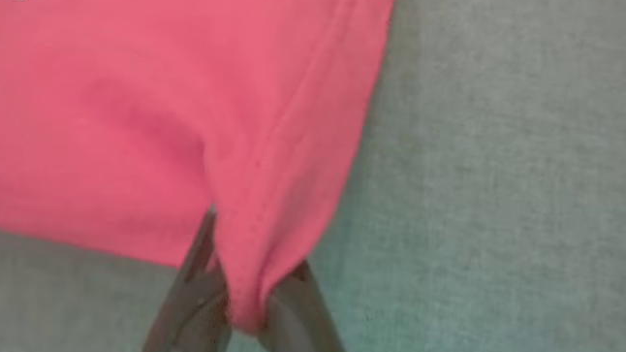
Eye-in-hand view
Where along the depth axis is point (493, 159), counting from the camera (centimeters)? The camera sees point (493, 159) at a depth of 17.2 cm.
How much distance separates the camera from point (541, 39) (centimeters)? The distance from the camera to point (541, 39) is 19.5 cm.
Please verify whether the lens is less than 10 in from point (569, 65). yep
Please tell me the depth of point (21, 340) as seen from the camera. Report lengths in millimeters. From the viewpoint of this photo, point (21, 340) is 140 mm away.
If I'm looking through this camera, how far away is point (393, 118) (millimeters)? The depth of point (393, 118) is 175 mm.
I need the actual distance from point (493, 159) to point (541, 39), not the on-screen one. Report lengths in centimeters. The distance from point (493, 159) to point (541, 39) is 5.8 cm.
